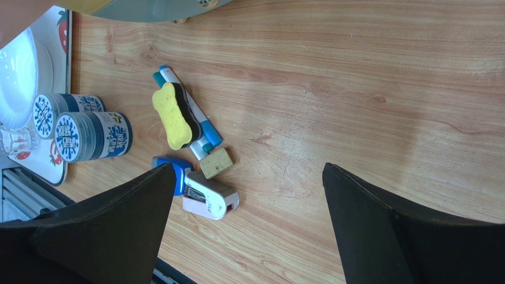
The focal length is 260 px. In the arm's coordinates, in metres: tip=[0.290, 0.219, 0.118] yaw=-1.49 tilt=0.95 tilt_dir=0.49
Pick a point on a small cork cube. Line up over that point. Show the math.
Small cork cube: at (216, 163)
Spot straight below the gripper: (303, 154)
Offset right in the image ≈ -0.088 m
Offset up in the image ≈ -0.010 m
Image right, in the arm's axes = (cos(yaw), sin(yaw)) = (cos(-1.49), sin(-1.49)) = (0.081, -0.997)
Image up, in the arm's axes = (-sin(yaw), cos(yaw)) = (0.997, 0.081)
Move = offset right × image right + offset up × image up = -0.088 × (0.081, -0.997) + (-0.010) × (0.997, 0.081) = (-0.017, 0.087) m
Goal = tip + move = (0.290, 0.219) + (-0.017, 0.087) = (0.273, 0.306) m
Length of the move = √((-0.017)² + 0.087²) = 0.089 m
Already lined up (within 0.02 m)? 0.089 ≥ 0.02, so no
